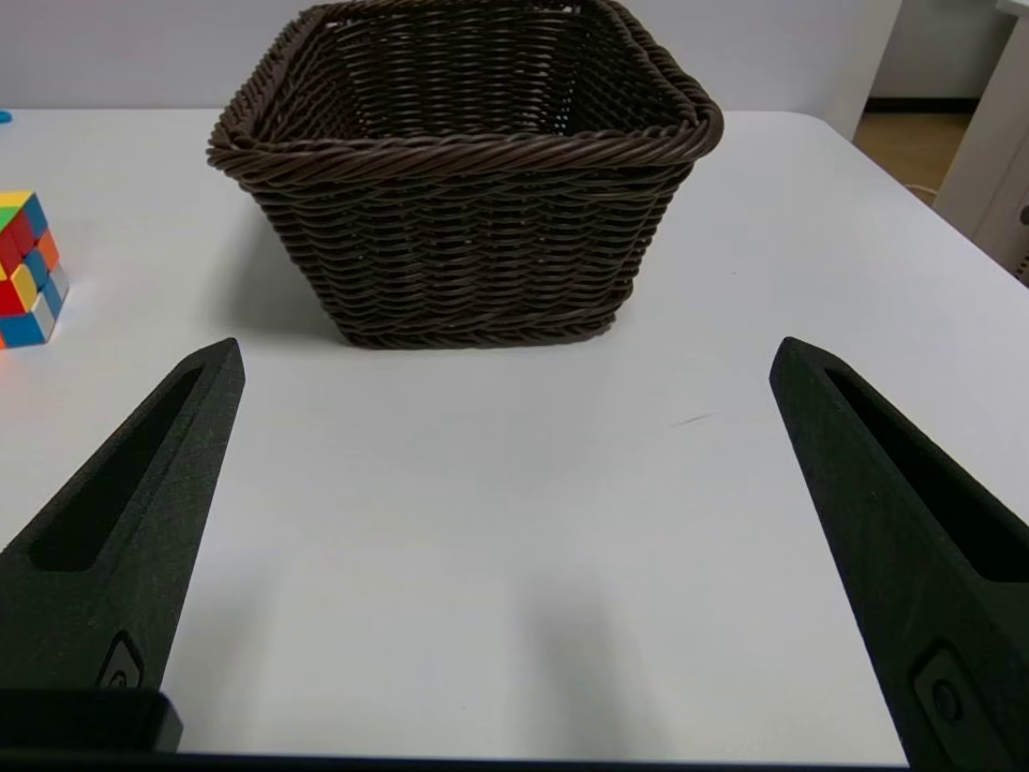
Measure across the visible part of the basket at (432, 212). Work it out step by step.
True size ≈ 16.9 cm
Opposite edges: (227, 174), (687, 174)
Apparent size = 687 - 227 = 460 px
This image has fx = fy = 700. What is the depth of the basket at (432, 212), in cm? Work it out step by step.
Depth = focal length * true size / apparent size = 700 * 16.9 / 460 = 25.7 cm
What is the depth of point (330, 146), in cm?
25.3
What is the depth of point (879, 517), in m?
0.09
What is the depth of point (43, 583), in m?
0.07
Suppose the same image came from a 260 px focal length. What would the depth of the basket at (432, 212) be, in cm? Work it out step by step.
Depth = focal length * true size / apparent size = 260 * 16.9 / 460 = 9.6 cm
